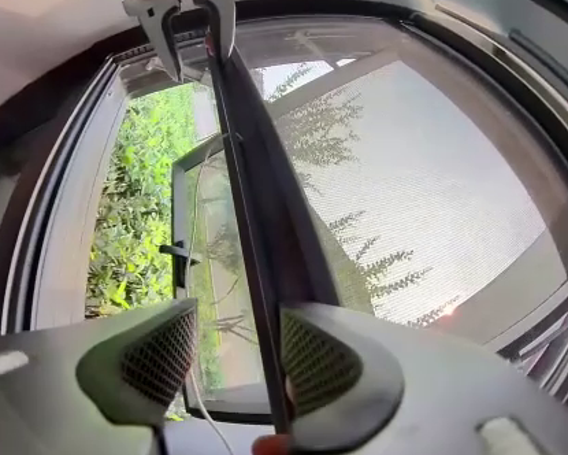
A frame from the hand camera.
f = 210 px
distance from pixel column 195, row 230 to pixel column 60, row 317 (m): 0.38
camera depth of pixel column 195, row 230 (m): 0.51
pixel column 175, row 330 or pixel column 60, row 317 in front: pixel column 175, row 330
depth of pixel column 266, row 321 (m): 0.10
